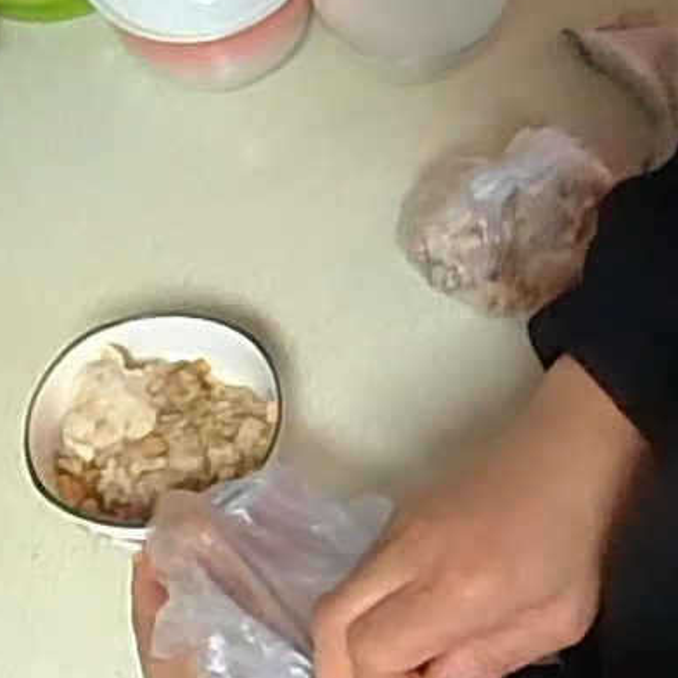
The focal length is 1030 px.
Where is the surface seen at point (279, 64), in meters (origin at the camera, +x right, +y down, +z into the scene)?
(-0.035, -0.161, 0.597)

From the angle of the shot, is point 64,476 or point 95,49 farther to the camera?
point 95,49

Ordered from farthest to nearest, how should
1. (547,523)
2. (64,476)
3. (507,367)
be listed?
(507,367)
(64,476)
(547,523)

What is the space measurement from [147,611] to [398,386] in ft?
0.552

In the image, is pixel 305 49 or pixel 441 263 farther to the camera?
pixel 305 49

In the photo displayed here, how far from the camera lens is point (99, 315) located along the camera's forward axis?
0.570m

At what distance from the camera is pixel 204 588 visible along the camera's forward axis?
1.327 feet

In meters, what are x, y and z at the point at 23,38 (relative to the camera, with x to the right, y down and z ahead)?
(-0.192, -0.183, 0.621)

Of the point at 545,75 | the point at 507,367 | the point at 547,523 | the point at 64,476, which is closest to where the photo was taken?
the point at 547,523

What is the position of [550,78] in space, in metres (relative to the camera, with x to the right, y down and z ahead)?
(0.123, -0.151, 0.585)

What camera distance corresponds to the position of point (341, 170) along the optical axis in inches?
23.10

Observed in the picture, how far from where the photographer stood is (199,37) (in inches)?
20.73

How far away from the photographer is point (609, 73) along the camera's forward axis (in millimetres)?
582

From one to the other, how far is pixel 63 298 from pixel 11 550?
5.38 inches

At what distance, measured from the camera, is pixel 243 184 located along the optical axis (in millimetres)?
587

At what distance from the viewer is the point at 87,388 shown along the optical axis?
485 mm

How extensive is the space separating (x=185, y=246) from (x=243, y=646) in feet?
0.888

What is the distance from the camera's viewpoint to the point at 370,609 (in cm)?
35.3

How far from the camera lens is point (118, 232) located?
587 mm

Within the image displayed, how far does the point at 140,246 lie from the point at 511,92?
231 mm

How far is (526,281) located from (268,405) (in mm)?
147

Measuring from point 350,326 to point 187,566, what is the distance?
0.622ft
